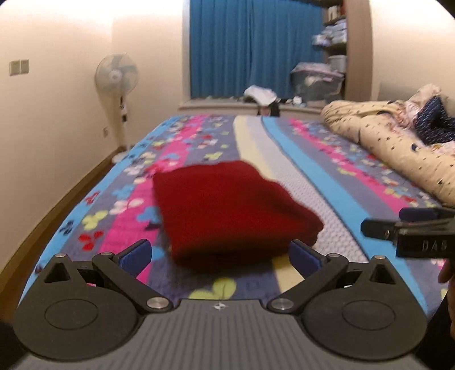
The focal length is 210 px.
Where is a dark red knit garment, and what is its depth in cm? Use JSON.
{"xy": [225, 216], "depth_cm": 32.4}
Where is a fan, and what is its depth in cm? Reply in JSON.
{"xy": [116, 76], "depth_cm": 155.3}
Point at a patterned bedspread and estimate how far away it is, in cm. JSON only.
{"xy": [327, 174], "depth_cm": 68.1}
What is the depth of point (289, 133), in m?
1.200
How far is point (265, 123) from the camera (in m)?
1.421
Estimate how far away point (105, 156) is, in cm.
190.7
